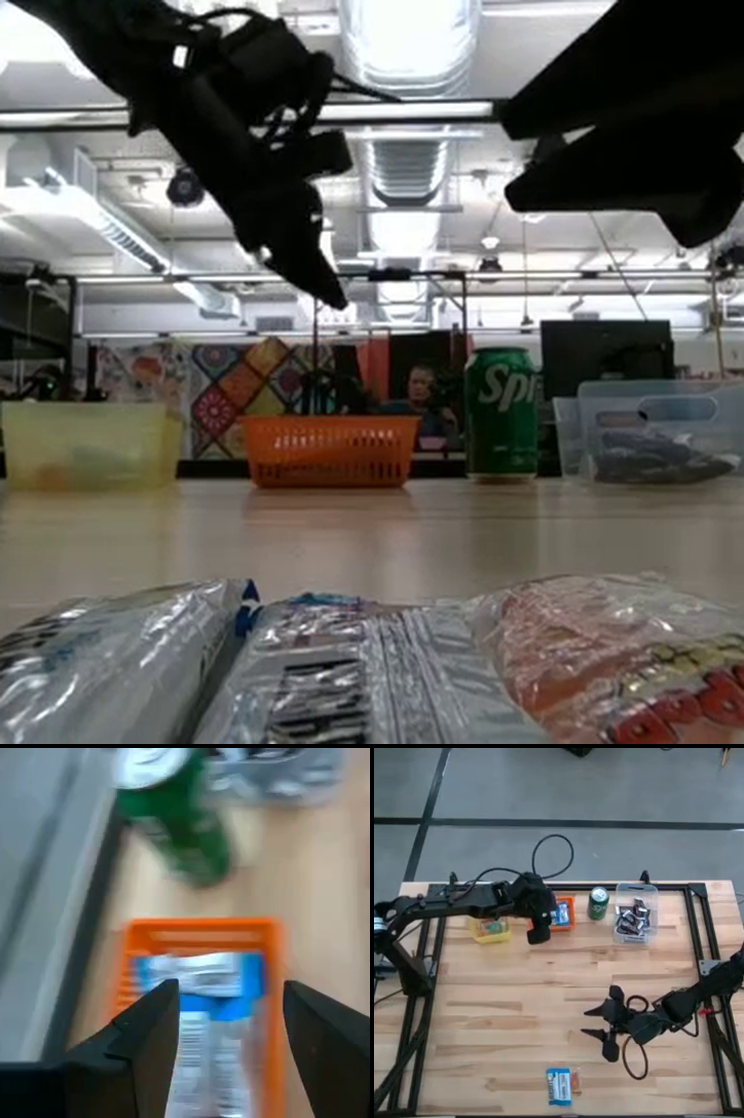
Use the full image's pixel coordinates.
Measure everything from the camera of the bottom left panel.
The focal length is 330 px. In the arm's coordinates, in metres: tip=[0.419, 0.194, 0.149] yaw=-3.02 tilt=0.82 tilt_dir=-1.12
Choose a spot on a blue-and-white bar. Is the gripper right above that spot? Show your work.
Blue-and-white bar: at (201, 1000)
Spot straight below the gripper: (276, 1034)
Offset right in the picture ≈ -0.050 m
Offset up in the picture ≈ 0.026 m
Picture right, in the arm's axes = (cos(yaw), sin(yaw)) = (cos(-3.02), sin(-3.02)) = (-0.993, -0.121)
Picture up, in the arm's axes = (-sin(yaw), cos(yaw)) = (0.121, -0.993)
Move = offset right × picture right + offset up × picture up = -0.050 × (-0.993, -0.121) + 0.026 × (0.121, -0.993) = (0.053, -0.020) m
Target = tip + move = (0.419, 0.194) + (0.053, -0.020) = (0.472, 0.174) m
Distance to move = √(0.053² + (-0.020)²) = 0.057 m
Lined up (within 0.02 m)? 0.057 ≥ 0.02, so no
